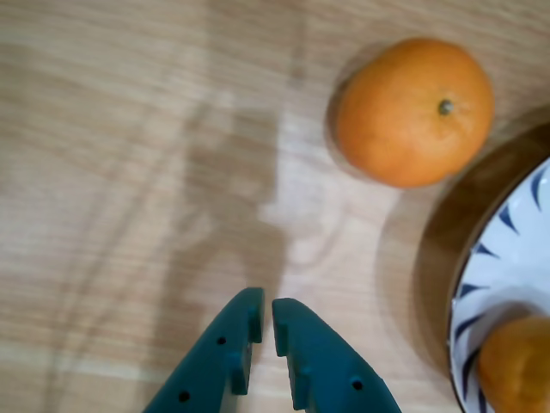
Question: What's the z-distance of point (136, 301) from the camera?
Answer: 0.180 m.

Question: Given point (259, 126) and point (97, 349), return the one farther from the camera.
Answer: Point (97, 349).

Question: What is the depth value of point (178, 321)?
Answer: 0.181 m.

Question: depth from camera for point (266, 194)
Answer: 0.166 m.

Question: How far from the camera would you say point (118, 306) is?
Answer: 0.181 m.

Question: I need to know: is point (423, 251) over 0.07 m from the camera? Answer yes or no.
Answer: Yes.

